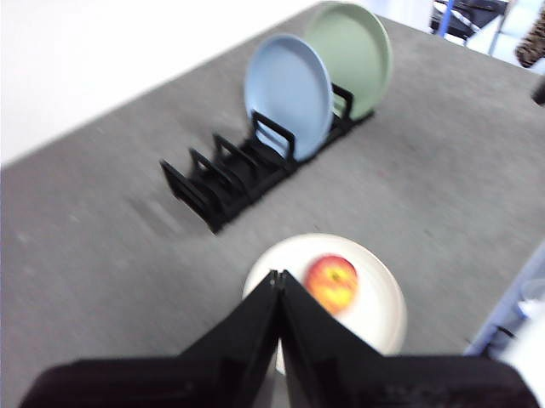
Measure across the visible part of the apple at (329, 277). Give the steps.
Actual size ≈ 6.8 cm
Edges: (314, 262), (352, 300)
Size in the image = √((352 − 314)² + (300 − 262)²) = 54 px
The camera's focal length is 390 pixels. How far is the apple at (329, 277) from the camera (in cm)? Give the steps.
Depth = focal length × actual size / size in the image = 390 × 6.8 / 54 = 49.1 cm
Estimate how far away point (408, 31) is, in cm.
95.9
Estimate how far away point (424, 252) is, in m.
0.563
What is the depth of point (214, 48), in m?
0.935
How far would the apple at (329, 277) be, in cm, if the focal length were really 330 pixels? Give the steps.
Depth = focal length × actual size / size in the image = 330 × 6.8 / 54 = 41.6 cm
